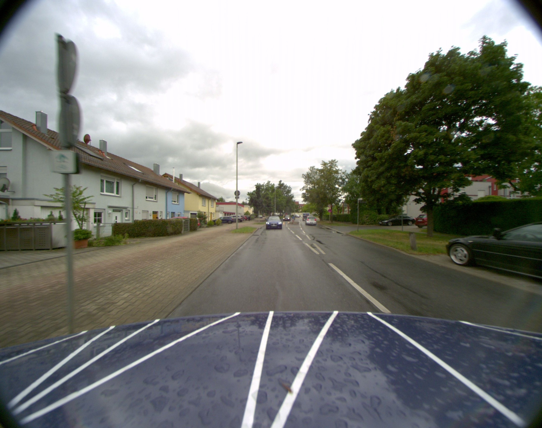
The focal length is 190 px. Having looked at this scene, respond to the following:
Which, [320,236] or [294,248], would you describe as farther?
[320,236]

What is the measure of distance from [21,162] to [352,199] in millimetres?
33010

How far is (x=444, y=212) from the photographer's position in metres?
14.9

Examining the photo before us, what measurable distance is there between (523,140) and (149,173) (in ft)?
100

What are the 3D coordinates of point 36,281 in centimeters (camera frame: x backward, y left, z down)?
(-465, 576, 159)

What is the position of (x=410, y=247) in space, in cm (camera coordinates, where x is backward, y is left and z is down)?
(-832, -604, 137)

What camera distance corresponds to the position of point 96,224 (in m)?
12.8

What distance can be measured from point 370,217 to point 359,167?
1551 cm

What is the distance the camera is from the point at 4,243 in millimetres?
8243

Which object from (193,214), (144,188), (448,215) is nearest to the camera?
(448,215)

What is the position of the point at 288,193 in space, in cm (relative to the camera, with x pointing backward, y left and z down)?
(-7935, -697, -934)

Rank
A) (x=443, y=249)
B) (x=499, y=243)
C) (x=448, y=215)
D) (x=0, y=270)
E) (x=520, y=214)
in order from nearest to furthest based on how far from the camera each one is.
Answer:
(x=499, y=243) < (x=0, y=270) < (x=443, y=249) < (x=520, y=214) < (x=448, y=215)

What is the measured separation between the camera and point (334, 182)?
33.7 meters

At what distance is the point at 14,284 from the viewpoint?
441 centimetres

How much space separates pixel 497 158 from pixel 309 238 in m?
9.92

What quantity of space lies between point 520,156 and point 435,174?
3.05m

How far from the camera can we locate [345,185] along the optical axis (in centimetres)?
2988

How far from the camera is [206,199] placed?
3677cm

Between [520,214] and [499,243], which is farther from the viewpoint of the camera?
[520,214]

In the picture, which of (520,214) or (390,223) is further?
(390,223)

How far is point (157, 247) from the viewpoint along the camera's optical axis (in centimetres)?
907

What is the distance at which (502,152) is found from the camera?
9.68 m

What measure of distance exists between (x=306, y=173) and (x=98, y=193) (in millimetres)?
35150
